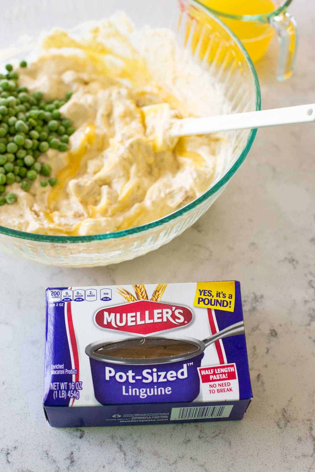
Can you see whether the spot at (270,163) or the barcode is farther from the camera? the spot at (270,163)
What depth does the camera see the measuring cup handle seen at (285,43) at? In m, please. ~0.605 m
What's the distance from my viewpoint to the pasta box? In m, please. ~0.471 m
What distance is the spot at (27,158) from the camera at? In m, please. ~0.563 m
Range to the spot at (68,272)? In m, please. ~0.559 m
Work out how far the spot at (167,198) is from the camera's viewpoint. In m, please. ~0.545 m
